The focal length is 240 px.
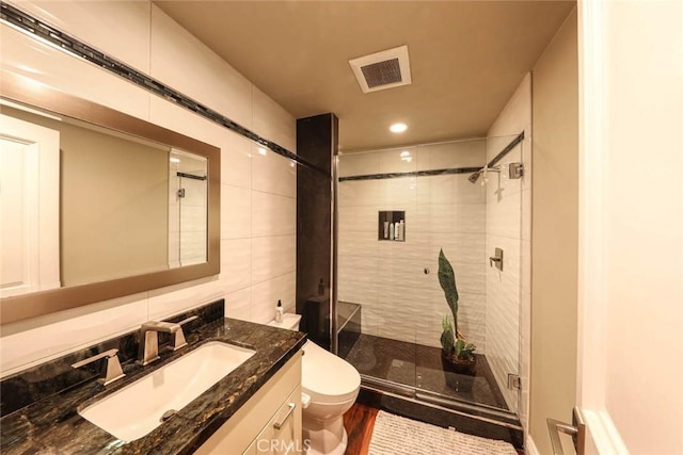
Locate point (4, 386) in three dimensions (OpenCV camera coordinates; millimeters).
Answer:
(-870, 411, 622)

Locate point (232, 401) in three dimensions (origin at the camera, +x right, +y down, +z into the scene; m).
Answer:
(-0.32, 0.50, 0.69)

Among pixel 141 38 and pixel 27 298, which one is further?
pixel 141 38

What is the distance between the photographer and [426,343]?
2.44 meters

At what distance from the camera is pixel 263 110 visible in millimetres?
1636

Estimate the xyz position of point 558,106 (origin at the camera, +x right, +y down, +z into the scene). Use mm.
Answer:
(1010, -566, 1119)

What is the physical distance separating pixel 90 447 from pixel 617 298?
3.68 feet

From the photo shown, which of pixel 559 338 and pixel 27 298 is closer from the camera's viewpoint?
pixel 27 298

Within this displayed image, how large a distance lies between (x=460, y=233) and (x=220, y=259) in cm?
205

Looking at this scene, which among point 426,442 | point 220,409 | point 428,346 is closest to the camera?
point 220,409

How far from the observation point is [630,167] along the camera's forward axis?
388 mm

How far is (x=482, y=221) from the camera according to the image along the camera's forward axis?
2.26 m

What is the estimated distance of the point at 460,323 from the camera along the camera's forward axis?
2211 millimetres

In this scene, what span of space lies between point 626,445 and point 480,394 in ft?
5.96

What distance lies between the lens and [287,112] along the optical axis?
1895 millimetres

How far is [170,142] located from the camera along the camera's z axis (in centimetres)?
104

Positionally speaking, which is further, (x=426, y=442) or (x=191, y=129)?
(x=426, y=442)

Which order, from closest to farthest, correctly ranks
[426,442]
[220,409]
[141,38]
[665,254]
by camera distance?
[665,254] → [220,409] → [141,38] → [426,442]

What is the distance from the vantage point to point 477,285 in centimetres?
223

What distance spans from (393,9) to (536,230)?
1335 mm

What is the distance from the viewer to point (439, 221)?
2.36 meters

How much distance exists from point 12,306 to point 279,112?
1629 millimetres

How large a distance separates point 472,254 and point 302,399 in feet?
6.17
